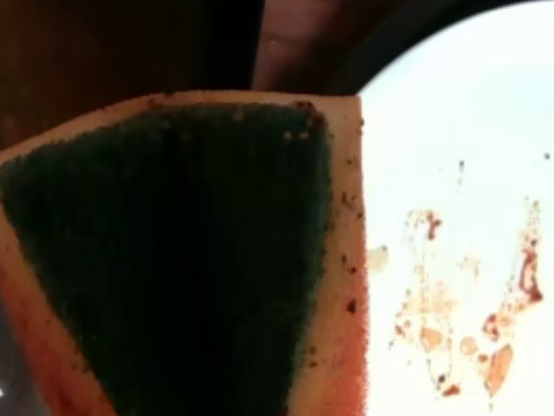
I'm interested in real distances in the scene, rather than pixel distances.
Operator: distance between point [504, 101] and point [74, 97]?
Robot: Somewhere around 136 mm.
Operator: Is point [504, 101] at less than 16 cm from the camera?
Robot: No
